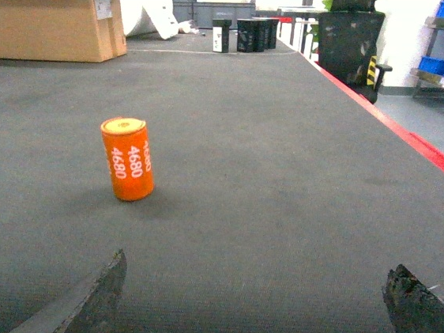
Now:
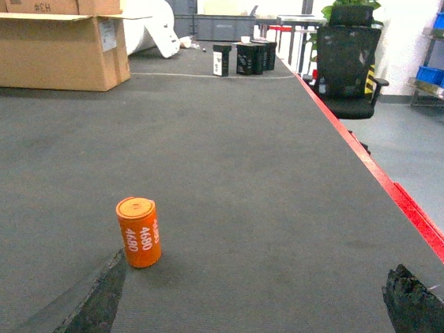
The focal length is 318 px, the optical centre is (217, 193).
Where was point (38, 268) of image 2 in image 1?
[12, 200]
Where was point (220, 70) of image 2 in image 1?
[220, 46]
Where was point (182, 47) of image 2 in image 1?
[181, 31]
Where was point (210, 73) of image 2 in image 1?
[210, 50]
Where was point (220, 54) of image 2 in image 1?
[219, 29]
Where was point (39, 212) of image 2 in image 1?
[19, 154]
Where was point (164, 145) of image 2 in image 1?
[160, 102]
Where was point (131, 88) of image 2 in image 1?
[127, 60]
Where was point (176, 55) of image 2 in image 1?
[175, 38]
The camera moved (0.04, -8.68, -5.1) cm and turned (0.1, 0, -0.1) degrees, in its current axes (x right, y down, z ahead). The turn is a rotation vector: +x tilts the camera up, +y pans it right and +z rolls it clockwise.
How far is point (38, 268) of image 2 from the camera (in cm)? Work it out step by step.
Match in image 1: (12, 200)
Lens distortion: small
With the camera's turn undone = (12, 200) rotated by (-0.1, 0, 0.1) degrees = (12, 200)
Disparity in y = 200 - 268 = -68 px
Pixels from centre = 200 - 193 = 7 px
Depth = (focal length * move down - pixels from centre * move ahead) / disparity = (318 * (-8.68) - 7 * (-5.1)) / (-68) = (-2760.24 - (-35.7)) / (-68) = -2724.54 / (-68) = 40.1 cm
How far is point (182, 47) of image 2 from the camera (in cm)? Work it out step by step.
Match in image 1: (181, 31)
Lens distortion: small
With the camera's turn undone = (181, 31) rotated by (-0.1, 0, 0.1) degrees = (181, 32)
Disparity in y = 32 - 47 = -15 px
Pixels from centre = 32 - 193 = -161 px
Depth = (focal length * move down - pixels from centre * move ahead) / disparity = (318 * (-8.68) - (-161) * (-5.1)) / (-15) = (-2760.24 - 821.1) / (-15) = -3581.34 / (-15) = 238.8 cm
